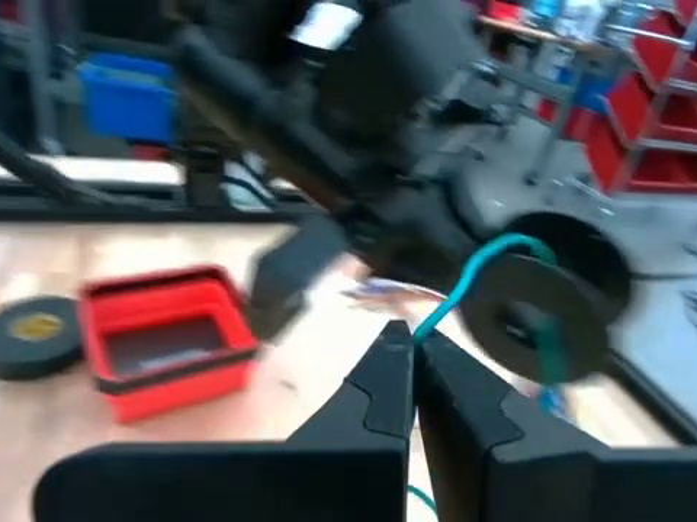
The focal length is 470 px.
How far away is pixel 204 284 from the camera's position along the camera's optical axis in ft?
1.35

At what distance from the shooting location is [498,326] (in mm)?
181

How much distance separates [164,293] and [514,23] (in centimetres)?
384.2

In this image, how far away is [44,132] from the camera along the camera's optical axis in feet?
7.07

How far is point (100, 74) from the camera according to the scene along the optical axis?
5.819 ft

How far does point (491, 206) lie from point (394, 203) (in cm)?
276.0

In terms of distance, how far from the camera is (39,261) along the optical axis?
461 millimetres

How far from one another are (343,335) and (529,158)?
148.81 inches

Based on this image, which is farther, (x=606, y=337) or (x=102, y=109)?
(x=102, y=109)

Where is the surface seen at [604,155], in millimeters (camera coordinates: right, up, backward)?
(1579, 647, -2807)

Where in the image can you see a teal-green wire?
[468,273]

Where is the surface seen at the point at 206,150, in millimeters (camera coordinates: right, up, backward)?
(-159, 125, -538)

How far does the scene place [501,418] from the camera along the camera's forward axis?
0.06 m

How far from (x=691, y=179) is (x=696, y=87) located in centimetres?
66.4

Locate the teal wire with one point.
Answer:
(424,329)

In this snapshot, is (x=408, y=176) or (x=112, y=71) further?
(x=112, y=71)

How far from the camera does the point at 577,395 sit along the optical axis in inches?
16.88

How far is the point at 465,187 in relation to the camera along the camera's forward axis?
0.743 ft

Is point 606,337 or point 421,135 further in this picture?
point 421,135
